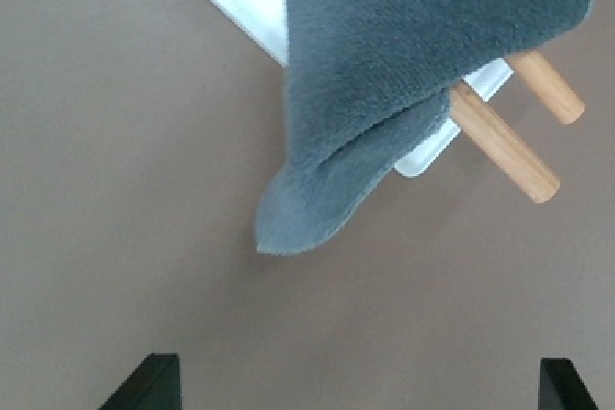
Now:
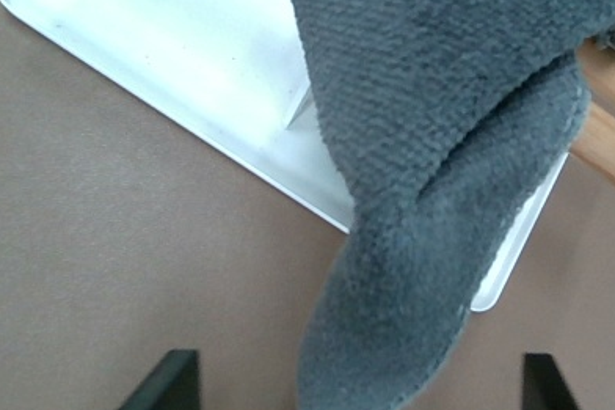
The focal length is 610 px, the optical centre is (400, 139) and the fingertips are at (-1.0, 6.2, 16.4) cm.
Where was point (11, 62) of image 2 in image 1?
out of view
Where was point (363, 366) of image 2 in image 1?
[286, 229]
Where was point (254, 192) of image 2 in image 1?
[260, 59]
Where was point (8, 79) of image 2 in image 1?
out of view
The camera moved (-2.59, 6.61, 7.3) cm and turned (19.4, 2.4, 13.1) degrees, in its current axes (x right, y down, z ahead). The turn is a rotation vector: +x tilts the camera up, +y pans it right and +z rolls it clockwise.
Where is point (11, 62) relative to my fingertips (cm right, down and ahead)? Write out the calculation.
Match in image 1: out of view, so can't triangulate
Depth by eye ≈ 23.2 cm
Right of the camera ≈ -15.0 cm
Down from the camera ≈ -3.0 cm
Offset = (right, down, depth) − fingertips = (-15.0, -3.0, 23.2) − (-1.0, 6.2, 16.4) = (-14.0, -9.2, 6.8) cm
Between the fingers? no
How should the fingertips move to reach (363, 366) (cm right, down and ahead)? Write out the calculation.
Match in image 1: (286, 229)
Lens distortion: small
With the camera's turn undone = (286, 229) rotated by (-19.4, -2.4, -13.1) degrees = (296, 492)
Shift in y = 492 − 366 = 126 px
Pixels from centre = 492 − 139 = 353 px
Depth = (focal length × move down − pixels from centre × move ahead) / shift = (610 × 6.61 − 353 × 7.3) / 126 = (4032.1 − 2576.9) / 126 = 1455.2 / 126 = 11.5 cm
Right of the camera = (x − centre x) × depth / focal length = (363 − 400) × 11.5 / 610 = -0.7 cm
Down from the camera = (y − centre y) × depth / focal length = (366 − 139) × 11.5 / 610 = 4.3 cm
Offset = (right, down, depth) − fingertips = (-0.7, 4.3, 11.5) − (-1.0, 6.2, 16.4) = (0.3, -1.9, -4.9) cm
Between the fingers? no
